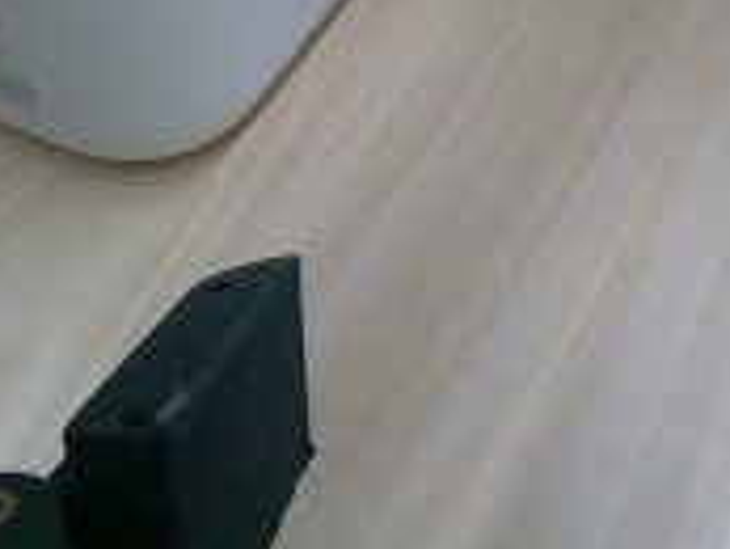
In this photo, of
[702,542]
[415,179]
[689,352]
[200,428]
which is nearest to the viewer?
[200,428]

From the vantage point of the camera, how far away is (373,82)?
0.250 meters

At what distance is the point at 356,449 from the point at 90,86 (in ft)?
0.317

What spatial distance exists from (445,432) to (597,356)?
0.040m

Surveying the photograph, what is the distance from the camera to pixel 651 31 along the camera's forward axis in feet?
0.844

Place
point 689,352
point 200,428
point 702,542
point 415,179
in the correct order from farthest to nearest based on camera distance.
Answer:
1. point 415,179
2. point 689,352
3. point 702,542
4. point 200,428

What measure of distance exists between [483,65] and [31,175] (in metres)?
0.119

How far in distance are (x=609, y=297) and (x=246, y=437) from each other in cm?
14.8

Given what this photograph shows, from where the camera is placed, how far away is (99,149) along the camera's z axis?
227mm

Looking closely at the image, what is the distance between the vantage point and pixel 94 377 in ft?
0.696

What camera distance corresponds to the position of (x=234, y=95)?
0.228 meters

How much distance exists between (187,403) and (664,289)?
0.549 ft

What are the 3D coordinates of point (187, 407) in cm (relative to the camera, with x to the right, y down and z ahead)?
(-1.4, 1.0, 7.5)

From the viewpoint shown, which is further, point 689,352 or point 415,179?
point 415,179

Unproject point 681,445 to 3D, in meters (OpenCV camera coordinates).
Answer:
(0.071, 0.039, 0.199)

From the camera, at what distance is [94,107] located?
21.2cm

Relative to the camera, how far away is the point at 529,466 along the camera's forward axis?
199 mm

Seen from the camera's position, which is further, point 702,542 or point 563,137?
point 563,137

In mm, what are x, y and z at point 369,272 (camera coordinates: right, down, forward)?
(2, -1, 223)

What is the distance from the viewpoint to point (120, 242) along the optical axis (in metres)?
0.228

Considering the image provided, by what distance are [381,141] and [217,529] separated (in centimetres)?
17.1

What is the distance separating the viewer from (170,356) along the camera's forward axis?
83 mm

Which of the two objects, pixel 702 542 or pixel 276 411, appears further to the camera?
pixel 702 542
